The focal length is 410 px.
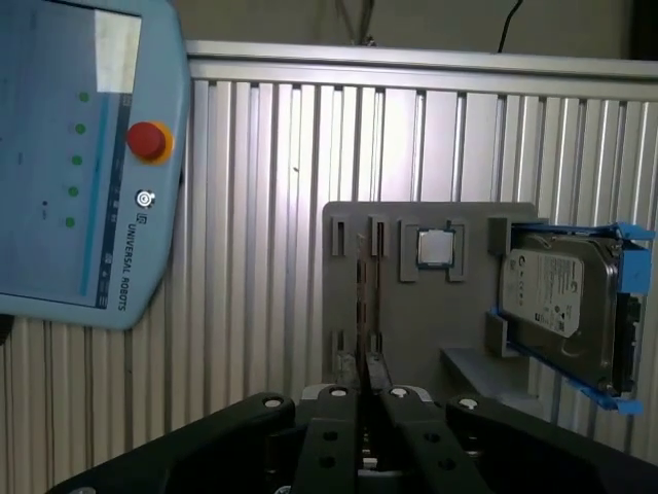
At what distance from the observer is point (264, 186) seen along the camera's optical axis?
1.278 ft

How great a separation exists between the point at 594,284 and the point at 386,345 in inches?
7.52

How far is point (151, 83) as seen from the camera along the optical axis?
1.139ft

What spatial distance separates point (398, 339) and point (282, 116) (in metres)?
0.241

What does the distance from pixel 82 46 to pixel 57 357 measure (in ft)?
0.960

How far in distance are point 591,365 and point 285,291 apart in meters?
0.257

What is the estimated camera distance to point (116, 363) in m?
0.401

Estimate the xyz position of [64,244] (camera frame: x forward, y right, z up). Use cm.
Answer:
(36.1, -23.9, 0.7)

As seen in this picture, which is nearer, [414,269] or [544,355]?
[544,355]

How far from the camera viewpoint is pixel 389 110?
0.386m

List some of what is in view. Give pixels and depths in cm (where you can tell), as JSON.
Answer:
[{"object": "gray fixture plate", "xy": [411, 329], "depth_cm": 39.6}, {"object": "pale blue teach pendant", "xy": [72, 154], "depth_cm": 35.5}, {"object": "silver hard drive", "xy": [560, 303], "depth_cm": 29.5}, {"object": "ram", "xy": [360, 298]}, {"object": "square processor chip", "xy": [434, 248], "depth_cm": 37.8}]

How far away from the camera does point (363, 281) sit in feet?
1.257

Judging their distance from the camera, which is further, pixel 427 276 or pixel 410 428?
pixel 427 276

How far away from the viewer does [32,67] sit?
1.144 ft

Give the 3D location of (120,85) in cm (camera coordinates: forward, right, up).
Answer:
(34.9, -18.1, 14.4)

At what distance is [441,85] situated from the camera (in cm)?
38.3

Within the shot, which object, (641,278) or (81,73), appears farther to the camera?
(81,73)

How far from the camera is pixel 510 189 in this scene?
15.54 inches
